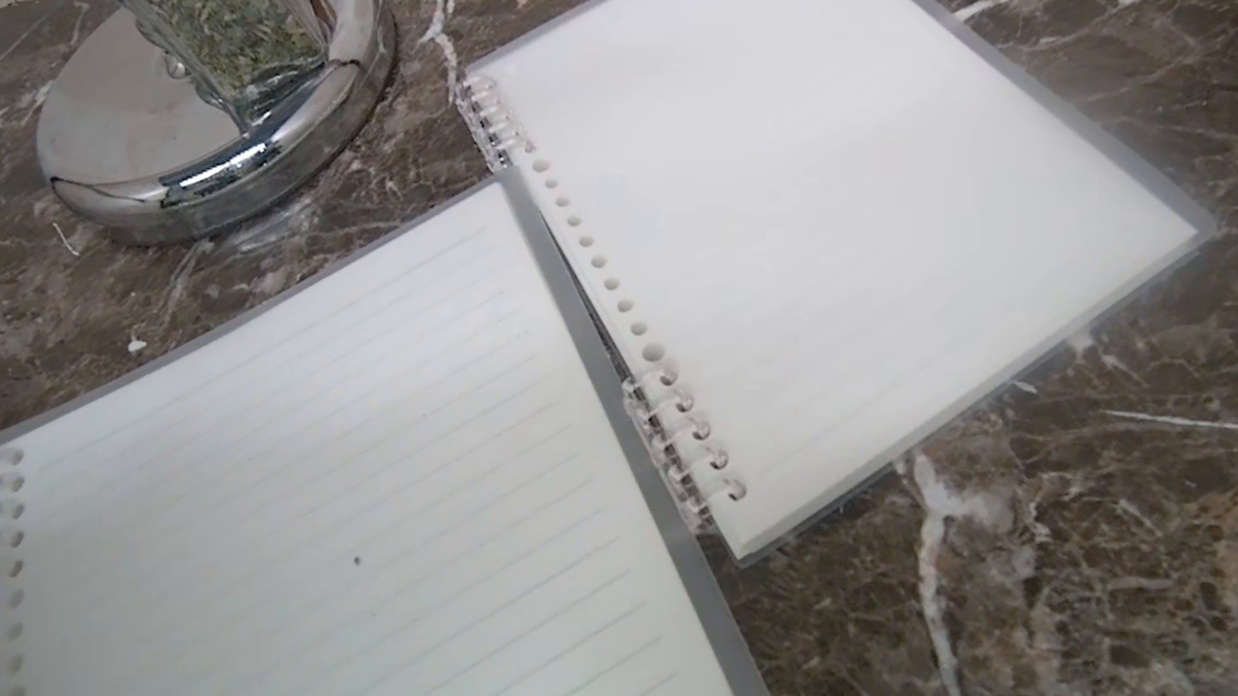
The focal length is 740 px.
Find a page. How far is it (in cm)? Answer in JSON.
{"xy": [838, 225], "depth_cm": 22.5}
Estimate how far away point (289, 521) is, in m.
0.211
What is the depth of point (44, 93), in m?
0.347
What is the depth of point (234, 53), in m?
0.260
